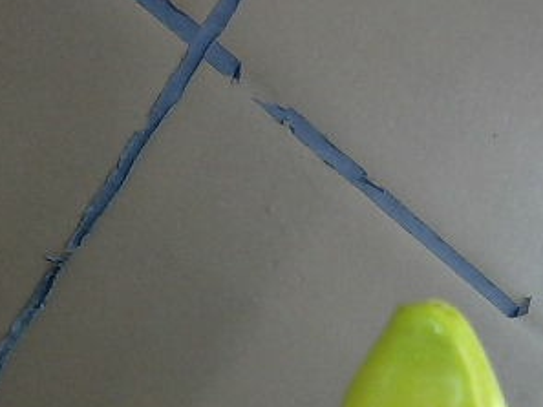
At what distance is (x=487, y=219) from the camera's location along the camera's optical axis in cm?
51.6

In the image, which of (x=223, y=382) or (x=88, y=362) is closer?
(x=88, y=362)

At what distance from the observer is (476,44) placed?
47.6cm

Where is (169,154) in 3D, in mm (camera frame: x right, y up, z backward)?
(-45, 22, -371)

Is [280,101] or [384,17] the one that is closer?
[280,101]

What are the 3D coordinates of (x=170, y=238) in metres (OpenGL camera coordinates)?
(-0.045, -0.015, -0.382)

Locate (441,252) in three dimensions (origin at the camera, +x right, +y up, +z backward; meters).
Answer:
(0.099, -0.029, -0.497)

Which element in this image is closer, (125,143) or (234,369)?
(125,143)

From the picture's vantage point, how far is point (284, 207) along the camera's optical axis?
1.368 ft

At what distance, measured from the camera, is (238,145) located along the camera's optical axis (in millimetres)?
393

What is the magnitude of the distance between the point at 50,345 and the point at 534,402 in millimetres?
370

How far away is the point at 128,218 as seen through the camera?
14.42 inches

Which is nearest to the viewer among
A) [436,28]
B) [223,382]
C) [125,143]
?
[125,143]

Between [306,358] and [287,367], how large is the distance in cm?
1.2

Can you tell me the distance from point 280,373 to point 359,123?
0.443 ft

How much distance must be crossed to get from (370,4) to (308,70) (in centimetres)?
4.9

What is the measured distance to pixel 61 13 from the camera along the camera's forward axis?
0.327 m

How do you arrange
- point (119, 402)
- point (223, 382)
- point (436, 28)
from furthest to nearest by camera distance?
point (436, 28)
point (223, 382)
point (119, 402)

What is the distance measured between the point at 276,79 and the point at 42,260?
0.135m

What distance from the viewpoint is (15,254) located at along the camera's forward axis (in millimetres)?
339

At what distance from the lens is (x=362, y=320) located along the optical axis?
47.0 cm

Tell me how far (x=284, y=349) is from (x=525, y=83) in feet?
0.721

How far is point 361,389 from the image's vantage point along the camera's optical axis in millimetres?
181
